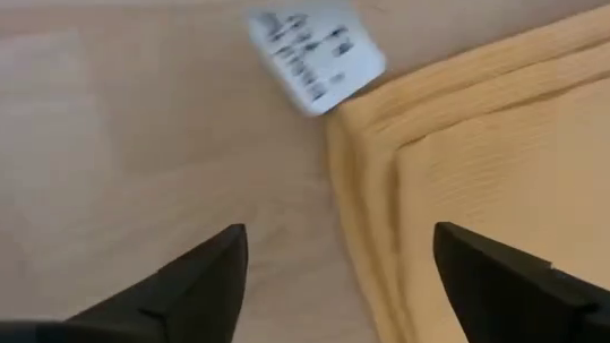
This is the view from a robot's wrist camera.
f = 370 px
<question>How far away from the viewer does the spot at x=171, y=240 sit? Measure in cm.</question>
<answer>13.5 cm</answer>
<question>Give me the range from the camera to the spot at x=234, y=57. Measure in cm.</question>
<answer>12.3 cm</answer>
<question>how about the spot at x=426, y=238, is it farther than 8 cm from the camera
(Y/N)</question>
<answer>Y</answer>
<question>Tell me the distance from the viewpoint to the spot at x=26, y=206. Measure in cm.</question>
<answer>12.0 cm</answer>
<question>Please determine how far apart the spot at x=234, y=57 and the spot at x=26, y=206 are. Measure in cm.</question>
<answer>8.5 cm</answer>
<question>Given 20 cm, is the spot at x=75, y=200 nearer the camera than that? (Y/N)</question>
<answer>Y</answer>
